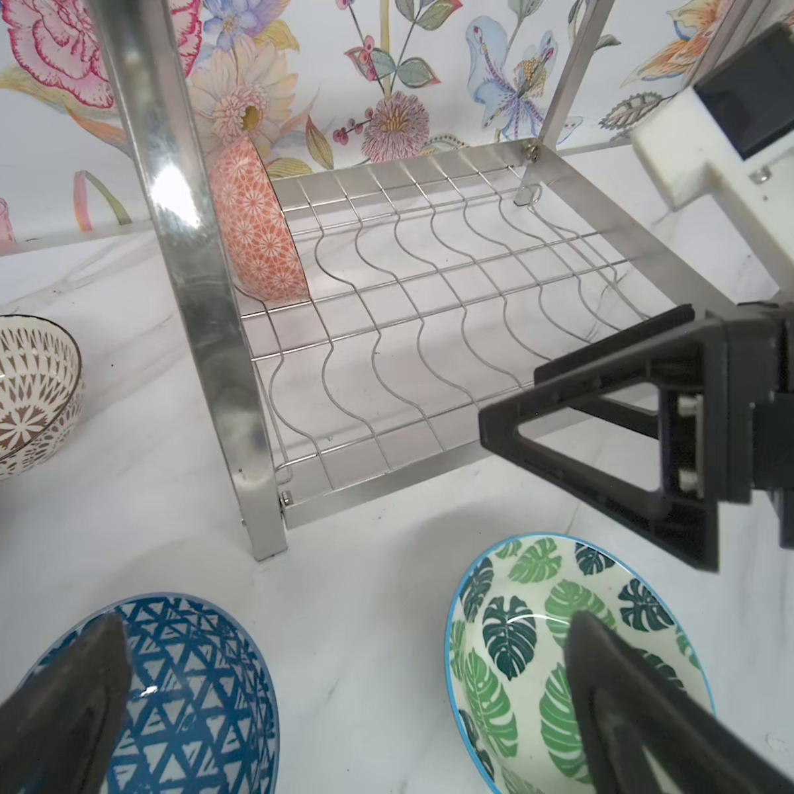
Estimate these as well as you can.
If arms enter from the left and right edges of the photo and the nearer arm always does the grasp, should the right arm take the racked bowl at pixel (259, 227)?
no
Which way should the camera pan to push the racked bowl at pixel (259, 227) out of the frame as quickly as possible: right or left?
right
